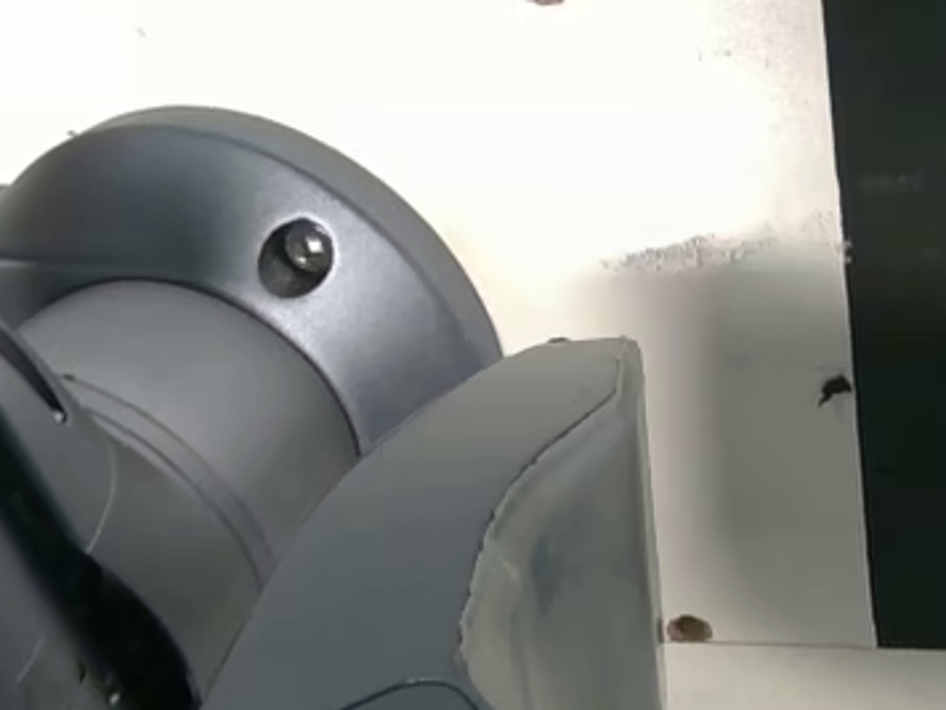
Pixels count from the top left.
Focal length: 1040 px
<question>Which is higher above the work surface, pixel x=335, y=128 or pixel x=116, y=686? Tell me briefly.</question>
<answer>Pixel x=116, y=686 is higher.</answer>
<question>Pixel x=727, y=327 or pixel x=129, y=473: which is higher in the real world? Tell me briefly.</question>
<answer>It's pixel x=129, y=473.</answer>
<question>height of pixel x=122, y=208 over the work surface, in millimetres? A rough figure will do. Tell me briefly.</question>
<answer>Its height is 18 mm.</answer>
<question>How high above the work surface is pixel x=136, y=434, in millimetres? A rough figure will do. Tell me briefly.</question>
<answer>Its height is 58 mm.</answer>
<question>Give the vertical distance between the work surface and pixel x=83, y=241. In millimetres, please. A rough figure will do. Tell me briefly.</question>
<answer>It's 22 mm up.</answer>
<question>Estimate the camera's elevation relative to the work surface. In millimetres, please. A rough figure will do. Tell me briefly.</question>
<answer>The camera is at 160 mm.</answer>
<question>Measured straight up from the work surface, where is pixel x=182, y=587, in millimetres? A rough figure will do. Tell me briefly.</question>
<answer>It's 72 mm up.</answer>
